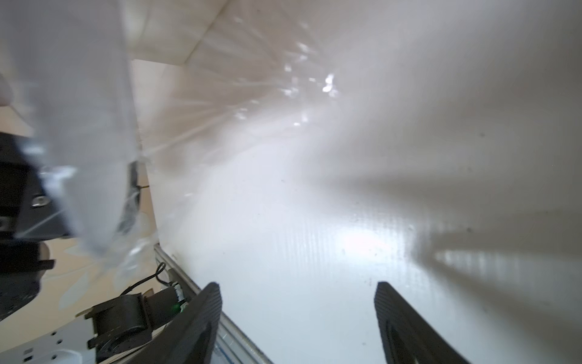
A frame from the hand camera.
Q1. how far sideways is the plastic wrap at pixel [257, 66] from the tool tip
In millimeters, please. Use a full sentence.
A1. The left/right displacement of the plastic wrap at pixel [257, 66] relative to the tool tip is 29 millimeters to the left.

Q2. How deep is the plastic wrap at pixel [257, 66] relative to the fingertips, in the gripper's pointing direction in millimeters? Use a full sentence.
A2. Only counting the approach direction, the plastic wrap at pixel [257, 66] is forward of the fingertip plane by 116 millimeters.

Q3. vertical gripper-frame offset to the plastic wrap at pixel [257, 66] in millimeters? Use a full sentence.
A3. On the wrist cam picture, the plastic wrap at pixel [257, 66] is away from where the fingers aim, vertically, by 91 millimeters up.

